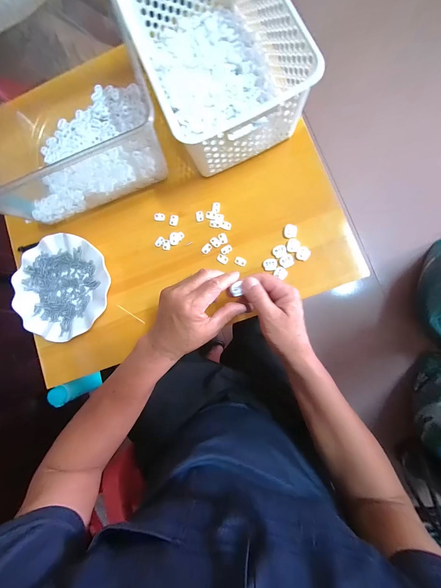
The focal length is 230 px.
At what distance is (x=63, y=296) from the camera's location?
0.430 meters

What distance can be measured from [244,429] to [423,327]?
2.603ft

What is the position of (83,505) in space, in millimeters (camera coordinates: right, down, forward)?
(-174, 268, 291)

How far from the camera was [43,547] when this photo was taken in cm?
21.6

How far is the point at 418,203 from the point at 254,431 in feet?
5.683

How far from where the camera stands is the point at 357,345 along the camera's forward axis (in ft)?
3.299

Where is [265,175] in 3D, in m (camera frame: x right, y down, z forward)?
(0.077, -0.204, 0.396)

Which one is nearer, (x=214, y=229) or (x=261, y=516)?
(x=261, y=516)

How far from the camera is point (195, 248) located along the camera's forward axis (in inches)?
16.11

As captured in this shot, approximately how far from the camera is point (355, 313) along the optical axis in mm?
1029

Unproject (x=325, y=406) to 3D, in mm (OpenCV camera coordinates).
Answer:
(135, 145, 295)

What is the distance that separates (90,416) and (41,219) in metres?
0.349

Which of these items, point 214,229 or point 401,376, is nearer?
point 214,229

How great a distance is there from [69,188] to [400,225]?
1839 mm

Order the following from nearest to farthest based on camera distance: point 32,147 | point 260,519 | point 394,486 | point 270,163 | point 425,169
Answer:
point 260,519
point 394,486
point 270,163
point 32,147
point 425,169

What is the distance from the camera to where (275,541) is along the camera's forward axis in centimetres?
19.7

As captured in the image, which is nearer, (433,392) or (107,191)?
(107,191)

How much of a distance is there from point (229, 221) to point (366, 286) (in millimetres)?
850

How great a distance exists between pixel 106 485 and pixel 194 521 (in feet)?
0.904

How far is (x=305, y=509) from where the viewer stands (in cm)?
23.4

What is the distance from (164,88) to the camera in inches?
15.54

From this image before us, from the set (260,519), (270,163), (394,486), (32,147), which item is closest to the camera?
(260,519)

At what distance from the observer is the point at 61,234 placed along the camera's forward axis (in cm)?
41.5
